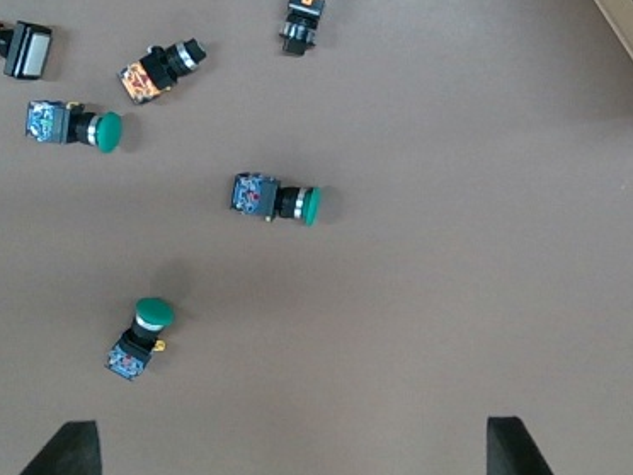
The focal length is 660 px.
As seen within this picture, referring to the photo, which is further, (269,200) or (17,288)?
(17,288)

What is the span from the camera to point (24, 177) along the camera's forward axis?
25.33 inches

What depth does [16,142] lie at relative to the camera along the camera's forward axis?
63.5 centimetres

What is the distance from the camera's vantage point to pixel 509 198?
622 mm

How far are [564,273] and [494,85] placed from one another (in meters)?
0.195

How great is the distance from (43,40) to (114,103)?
8.3 centimetres

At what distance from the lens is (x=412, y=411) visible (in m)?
0.683

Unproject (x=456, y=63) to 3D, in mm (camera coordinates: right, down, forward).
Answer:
(129, -160, 593)

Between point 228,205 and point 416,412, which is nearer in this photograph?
point 228,205

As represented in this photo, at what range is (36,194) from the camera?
2.123ft

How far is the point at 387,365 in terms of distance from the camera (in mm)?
672

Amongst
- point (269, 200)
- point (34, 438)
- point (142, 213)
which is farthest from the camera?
point (34, 438)

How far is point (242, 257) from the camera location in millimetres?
652

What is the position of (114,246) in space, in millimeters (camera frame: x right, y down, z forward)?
(-198, 7, 656)

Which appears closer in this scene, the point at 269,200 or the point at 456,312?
the point at 269,200

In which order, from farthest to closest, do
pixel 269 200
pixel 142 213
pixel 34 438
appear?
1. pixel 34 438
2. pixel 142 213
3. pixel 269 200

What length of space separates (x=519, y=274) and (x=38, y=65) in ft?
1.626

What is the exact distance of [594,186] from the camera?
614 millimetres

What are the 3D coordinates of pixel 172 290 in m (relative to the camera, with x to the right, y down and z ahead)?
(-0.142, 0.051, 0.664)

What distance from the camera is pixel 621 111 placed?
59.5cm

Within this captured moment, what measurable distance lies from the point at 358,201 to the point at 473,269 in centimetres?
13.2

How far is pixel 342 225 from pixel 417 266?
8.4cm

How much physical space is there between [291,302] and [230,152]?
0.523 ft
